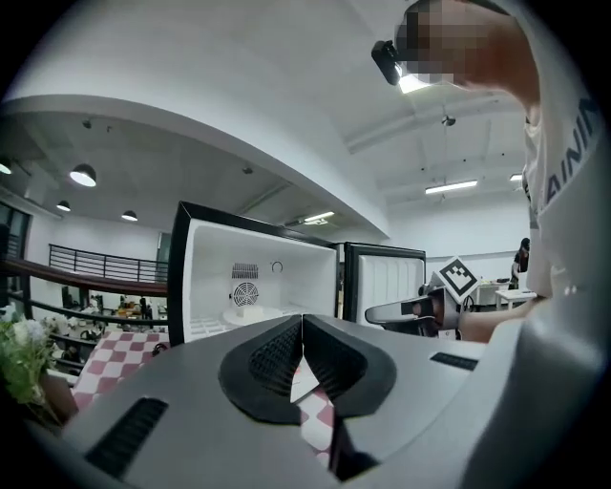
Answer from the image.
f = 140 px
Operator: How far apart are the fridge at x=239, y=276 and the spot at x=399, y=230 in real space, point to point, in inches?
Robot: 183.6
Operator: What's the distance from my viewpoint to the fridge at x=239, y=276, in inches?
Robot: 16.3
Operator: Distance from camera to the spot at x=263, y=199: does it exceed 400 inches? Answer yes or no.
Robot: no
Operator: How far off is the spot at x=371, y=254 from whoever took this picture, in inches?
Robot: 16.5
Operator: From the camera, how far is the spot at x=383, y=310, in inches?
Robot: 7.7
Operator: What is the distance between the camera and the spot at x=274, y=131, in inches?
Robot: 49.1
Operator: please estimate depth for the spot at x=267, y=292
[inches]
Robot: 18.9
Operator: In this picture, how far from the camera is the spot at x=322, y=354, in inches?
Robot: 3.1
